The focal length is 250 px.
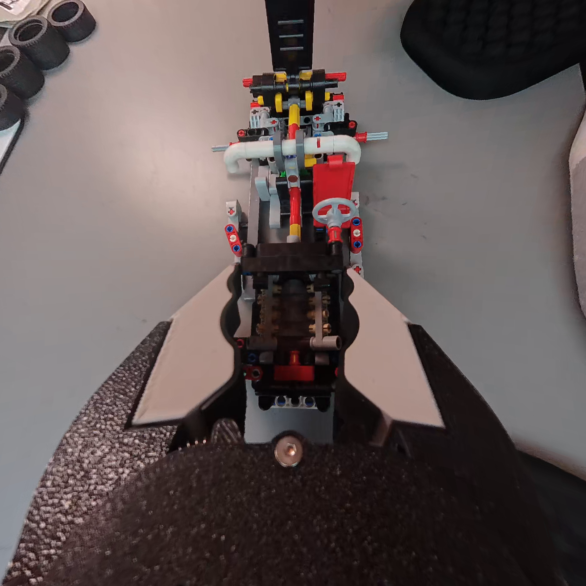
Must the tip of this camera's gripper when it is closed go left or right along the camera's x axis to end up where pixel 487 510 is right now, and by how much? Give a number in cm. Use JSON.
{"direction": "right", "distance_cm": 3.7}

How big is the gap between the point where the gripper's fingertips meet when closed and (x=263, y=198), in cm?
6.7

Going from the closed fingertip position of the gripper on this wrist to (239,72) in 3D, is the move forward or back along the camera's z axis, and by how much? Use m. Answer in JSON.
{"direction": "forward", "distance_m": 0.083}

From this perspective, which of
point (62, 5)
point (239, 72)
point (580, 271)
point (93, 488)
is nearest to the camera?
point (93, 488)

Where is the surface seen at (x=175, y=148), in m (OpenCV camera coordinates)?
(-0.105, -0.129, 0.220)

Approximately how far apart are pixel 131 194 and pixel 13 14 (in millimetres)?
280

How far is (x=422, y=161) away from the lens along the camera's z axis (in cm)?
19.3

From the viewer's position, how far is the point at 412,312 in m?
0.166

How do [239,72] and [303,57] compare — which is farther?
[239,72]

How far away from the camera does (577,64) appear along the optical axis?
0.200 metres

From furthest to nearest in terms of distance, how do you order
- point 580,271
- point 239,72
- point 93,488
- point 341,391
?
point 239,72 → point 580,271 → point 341,391 → point 93,488

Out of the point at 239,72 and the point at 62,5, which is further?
the point at 62,5

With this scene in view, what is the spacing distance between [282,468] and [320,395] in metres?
0.084

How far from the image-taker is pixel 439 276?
170 mm

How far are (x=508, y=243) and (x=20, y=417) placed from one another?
1.190ft

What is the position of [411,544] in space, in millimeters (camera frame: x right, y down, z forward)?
(19, 41, 40)

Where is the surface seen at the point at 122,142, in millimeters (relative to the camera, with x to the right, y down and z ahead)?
(-158, -139, 228)

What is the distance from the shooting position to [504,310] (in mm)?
161

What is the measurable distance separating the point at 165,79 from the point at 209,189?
140 mm

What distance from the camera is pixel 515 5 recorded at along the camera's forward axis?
0.640ft

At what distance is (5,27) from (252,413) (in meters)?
0.513

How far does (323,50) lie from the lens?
0.759 feet

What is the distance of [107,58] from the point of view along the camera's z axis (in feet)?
0.845

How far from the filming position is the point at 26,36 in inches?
9.99

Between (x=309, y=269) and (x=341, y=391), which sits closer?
(x=341, y=391)

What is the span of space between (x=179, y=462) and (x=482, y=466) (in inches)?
2.51

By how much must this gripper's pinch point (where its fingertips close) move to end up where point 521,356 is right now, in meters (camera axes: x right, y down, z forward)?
(0.142, 0.054, 0.000)
